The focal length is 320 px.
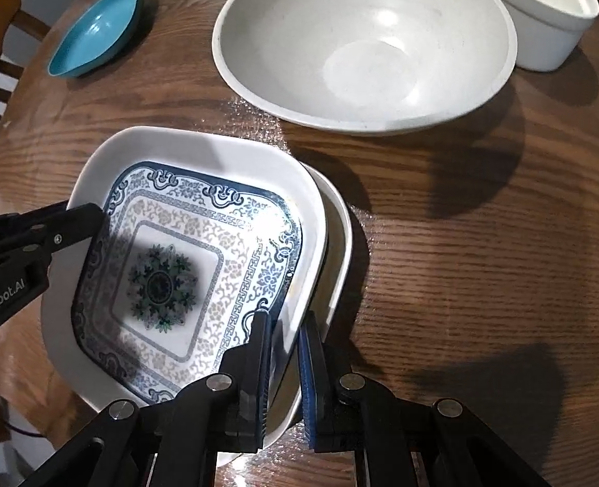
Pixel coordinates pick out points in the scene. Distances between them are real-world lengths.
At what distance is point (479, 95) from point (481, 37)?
58mm

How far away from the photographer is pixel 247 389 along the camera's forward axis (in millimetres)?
79

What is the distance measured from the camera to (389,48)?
160mm

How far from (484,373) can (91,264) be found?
0.22m

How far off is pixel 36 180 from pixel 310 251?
0.936 ft

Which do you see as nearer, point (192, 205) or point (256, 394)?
point (256, 394)

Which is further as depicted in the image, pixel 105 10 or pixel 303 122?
pixel 105 10

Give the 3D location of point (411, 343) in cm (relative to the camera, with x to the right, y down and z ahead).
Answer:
(5.2, 4.6, 13.6)

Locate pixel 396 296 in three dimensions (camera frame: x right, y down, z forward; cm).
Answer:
(4.5, 2.5, 14.2)

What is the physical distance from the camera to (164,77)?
0.675ft

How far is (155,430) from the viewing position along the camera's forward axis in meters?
0.06

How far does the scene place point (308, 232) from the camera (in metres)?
0.13

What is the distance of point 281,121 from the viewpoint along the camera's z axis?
6.82 inches

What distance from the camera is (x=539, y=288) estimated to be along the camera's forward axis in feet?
0.41

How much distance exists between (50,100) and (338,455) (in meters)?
0.42

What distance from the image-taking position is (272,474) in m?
0.14

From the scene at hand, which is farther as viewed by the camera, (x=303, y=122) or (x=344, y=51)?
(x=344, y=51)

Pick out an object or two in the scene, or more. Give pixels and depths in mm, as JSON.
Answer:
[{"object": "matching square white plate", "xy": [337, 246], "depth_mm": 133}]
